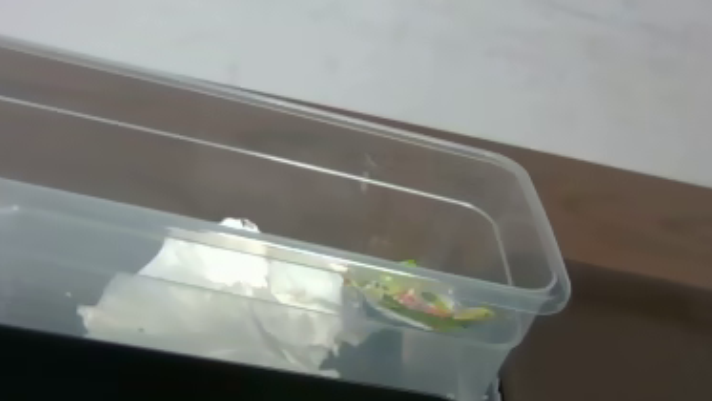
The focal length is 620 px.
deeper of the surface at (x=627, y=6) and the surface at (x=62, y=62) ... surface at (x=627, y=6)
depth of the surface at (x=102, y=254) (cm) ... 23.9
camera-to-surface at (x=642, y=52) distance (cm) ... 58.8
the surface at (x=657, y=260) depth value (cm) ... 50.0
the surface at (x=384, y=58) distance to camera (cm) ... 58.8
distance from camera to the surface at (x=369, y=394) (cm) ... 25.9
